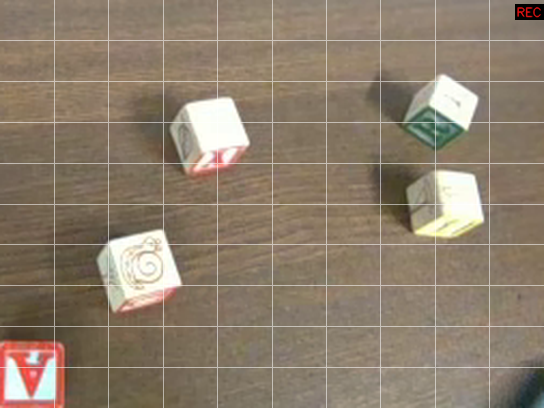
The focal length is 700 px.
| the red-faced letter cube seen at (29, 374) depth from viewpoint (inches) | 12 |
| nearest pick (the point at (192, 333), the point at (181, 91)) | point at (192, 333) |
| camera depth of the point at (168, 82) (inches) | 17 |
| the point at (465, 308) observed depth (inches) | 18 |
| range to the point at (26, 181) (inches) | 14 |
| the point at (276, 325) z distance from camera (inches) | 15 |
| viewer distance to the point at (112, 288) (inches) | 14 |
